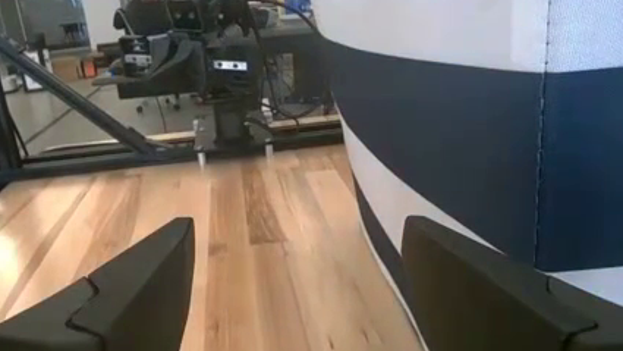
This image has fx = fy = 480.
1. Has the point at x=28, y=22 got more than 600 cm of space between it and the camera?
Nope
2. Has the point at x=543, y=270 got more than 35 cm of space between it and the camera?
Nope
3. Has the point at x=46, y=270 got more than 20 cm of space between it and the camera?
Yep
4. Has the point at x=493, y=35 got more than 20 cm of space between it and the camera?
Nope
5. Has the point at x=118, y=235 got more than 80 cm of space between it and the camera?
Nope
6. Has the point at x=54, y=276 got more than 64 cm of space between it and the camera?
Nope
